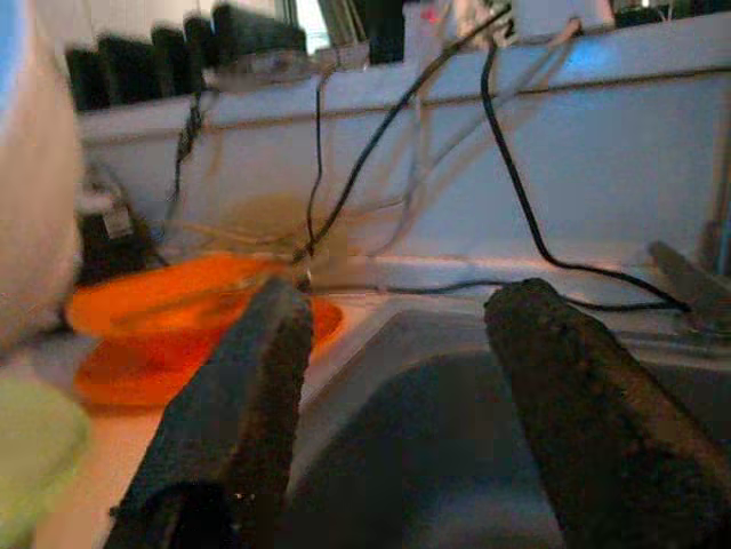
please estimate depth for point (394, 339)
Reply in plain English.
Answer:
Close to 401 millimetres.
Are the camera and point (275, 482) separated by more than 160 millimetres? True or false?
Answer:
false
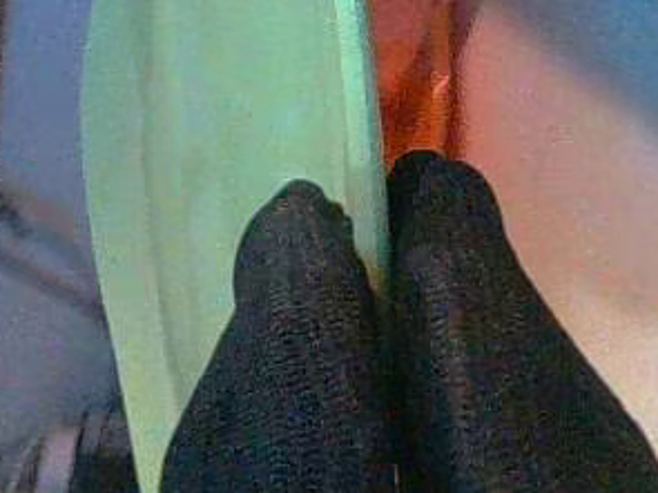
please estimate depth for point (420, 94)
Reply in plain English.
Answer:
Close to 341 millimetres.
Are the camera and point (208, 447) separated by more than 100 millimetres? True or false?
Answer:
false
